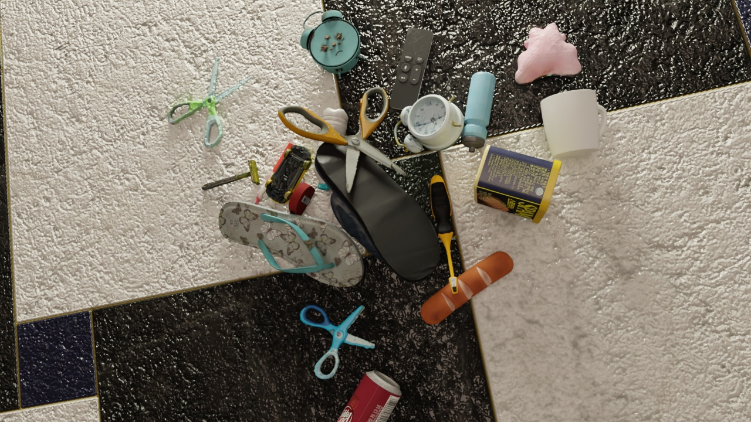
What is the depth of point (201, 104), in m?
0.96
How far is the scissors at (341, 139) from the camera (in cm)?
86.2
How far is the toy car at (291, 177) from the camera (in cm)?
91.1
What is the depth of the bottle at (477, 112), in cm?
87.1
